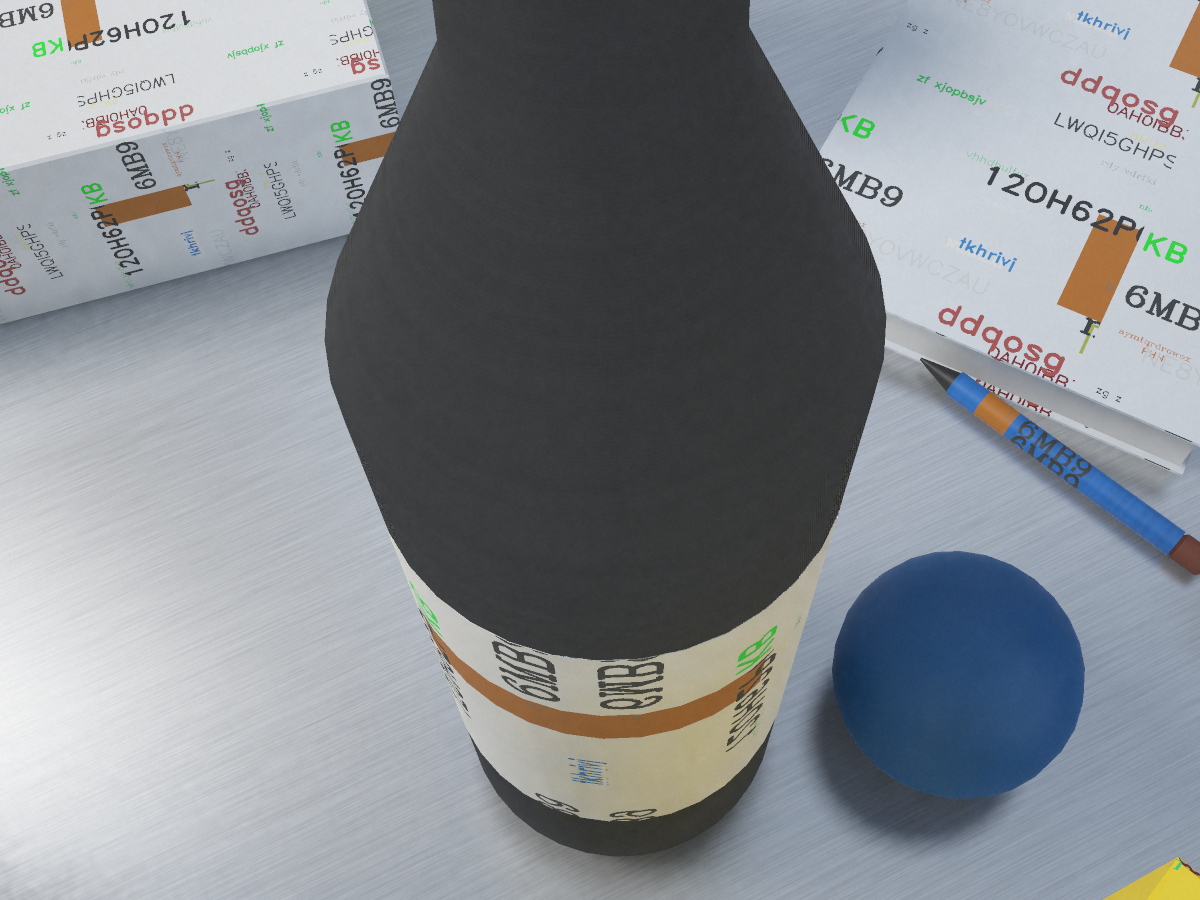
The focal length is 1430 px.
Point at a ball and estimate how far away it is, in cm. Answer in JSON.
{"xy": [958, 675], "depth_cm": 30.5}
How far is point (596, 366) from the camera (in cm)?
15.7
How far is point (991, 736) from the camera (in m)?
0.31
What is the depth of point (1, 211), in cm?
37.5
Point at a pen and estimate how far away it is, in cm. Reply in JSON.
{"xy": [1069, 466], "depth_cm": 37.9}
